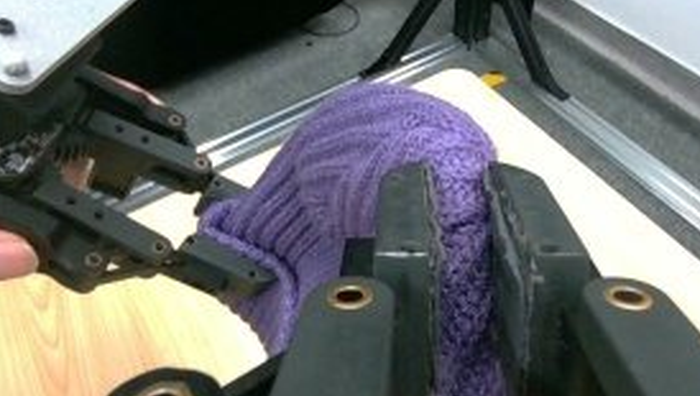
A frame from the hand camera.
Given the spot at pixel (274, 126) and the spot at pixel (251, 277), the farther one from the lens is the spot at pixel (274, 126).
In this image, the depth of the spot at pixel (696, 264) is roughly 1.4 feet.
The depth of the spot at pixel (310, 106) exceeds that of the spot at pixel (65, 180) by 4.1 feet.
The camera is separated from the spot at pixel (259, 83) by 5.2 feet.
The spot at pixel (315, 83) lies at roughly 5.2 feet from the camera.
